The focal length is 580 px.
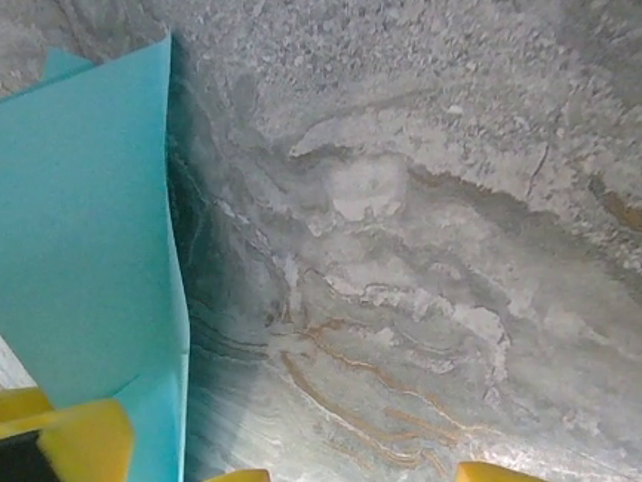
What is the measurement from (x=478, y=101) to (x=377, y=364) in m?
0.071

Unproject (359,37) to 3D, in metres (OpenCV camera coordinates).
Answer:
(0.009, -0.048, 0.139)

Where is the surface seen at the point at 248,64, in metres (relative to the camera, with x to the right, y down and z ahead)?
(-0.020, -0.049, 0.167)

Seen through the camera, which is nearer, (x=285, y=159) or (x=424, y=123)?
(x=424, y=123)

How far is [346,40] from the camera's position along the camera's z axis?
14.2cm

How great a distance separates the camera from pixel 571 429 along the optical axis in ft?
0.383

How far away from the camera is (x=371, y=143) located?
142 mm

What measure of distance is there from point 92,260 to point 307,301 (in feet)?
0.241

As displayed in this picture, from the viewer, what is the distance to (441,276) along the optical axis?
0.133m

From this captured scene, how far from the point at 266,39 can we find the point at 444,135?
0.062 meters

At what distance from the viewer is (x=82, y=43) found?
22.7 centimetres

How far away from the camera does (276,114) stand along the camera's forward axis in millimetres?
162

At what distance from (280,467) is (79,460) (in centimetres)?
6.4

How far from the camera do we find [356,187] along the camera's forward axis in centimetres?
14.7

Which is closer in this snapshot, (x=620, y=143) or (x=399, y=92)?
(x=620, y=143)

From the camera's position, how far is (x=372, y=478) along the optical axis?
0.159 metres

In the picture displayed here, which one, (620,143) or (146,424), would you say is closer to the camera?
(620,143)

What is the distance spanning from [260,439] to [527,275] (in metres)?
0.114

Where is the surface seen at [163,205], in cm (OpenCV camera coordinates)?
(-5.2, -1.2, 19.8)

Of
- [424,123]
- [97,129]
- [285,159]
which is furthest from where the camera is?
[97,129]

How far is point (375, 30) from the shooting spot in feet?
0.445

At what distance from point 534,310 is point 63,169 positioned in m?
0.144

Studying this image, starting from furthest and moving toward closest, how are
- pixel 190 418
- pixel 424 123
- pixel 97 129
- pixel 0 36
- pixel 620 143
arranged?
pixel 0 36 → pixel 190 418 → pixel 97 129 → pixel 424 123 → pixel 620 143
